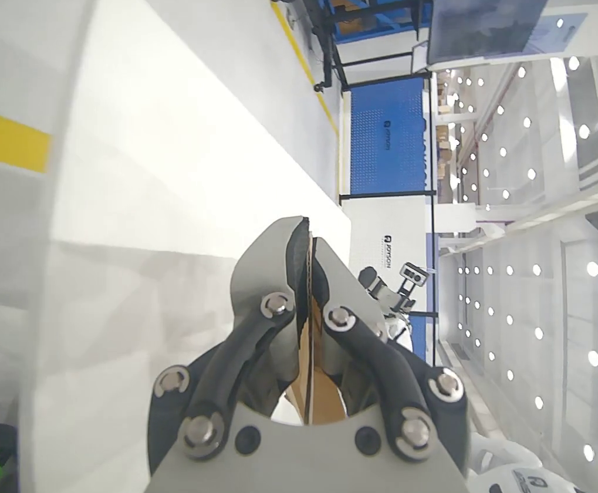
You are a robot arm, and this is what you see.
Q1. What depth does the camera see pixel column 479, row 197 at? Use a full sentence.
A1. The distance between the lens and pixel column 479, row 197 is 5.62 m.

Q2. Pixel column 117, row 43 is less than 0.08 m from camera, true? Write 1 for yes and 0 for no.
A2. 0

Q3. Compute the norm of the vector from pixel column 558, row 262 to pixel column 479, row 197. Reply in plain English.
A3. Straight-line distance, pixel column 558, row 262 to pixel column 479, row 197: 2.00 m.

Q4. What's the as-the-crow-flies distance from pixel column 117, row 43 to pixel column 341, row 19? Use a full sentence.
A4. Pixel column 341, row 19 lies at a distance from pixel column 117, row 43 of about 2.90 m.

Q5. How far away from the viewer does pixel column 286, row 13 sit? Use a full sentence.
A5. The z-distance from the camera to pixel column 286, row 13 is 2.02 m.

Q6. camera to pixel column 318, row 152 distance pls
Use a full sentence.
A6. In this image, the depth of pixel column 318, row 152 is roughly 2.83 m.

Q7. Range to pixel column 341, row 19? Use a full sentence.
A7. The image puts pixel column 341, row 19 at a depth of 2.36 m.

